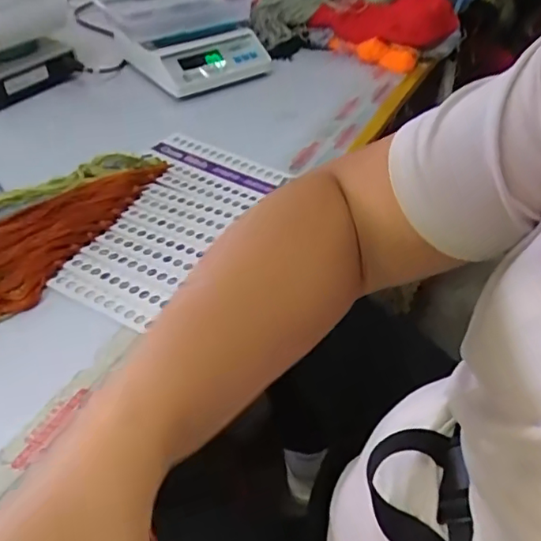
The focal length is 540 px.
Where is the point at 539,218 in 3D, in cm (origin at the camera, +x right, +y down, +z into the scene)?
(13.9, -2.7, 27.9)

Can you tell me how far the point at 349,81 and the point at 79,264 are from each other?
26.91 inches

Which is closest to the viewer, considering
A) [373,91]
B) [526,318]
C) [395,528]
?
[526,318]

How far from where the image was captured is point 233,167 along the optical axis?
721 millimetres

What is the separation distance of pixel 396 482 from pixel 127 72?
0.83m

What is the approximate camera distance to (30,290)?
21.41 inches

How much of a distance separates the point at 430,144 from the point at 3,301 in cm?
42.6

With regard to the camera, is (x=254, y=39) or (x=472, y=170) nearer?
(x=472, y=170)

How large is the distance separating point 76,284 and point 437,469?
385 millimetres

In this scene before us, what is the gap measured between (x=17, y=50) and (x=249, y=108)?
1.263 ft

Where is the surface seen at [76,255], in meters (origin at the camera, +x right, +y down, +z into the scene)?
(-0.211, -0.016, 0.585)

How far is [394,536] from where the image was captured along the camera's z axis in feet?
1.08

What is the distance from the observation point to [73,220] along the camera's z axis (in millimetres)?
596

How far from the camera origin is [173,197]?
669mm

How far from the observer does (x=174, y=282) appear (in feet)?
1.85

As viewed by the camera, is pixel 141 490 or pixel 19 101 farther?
pixel 19 101

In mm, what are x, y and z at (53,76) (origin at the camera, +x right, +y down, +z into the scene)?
(-355, -317, 878)

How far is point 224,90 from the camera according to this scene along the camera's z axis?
2.946 feet

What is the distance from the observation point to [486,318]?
319 mm

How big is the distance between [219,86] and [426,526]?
748 millimetres

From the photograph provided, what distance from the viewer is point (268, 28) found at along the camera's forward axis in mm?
1024

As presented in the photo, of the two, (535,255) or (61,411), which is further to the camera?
(61,411)

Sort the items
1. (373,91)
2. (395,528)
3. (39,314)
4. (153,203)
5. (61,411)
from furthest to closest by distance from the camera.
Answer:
(373,91) → (153,203) → (39,314) → (61,411) → (395,528)
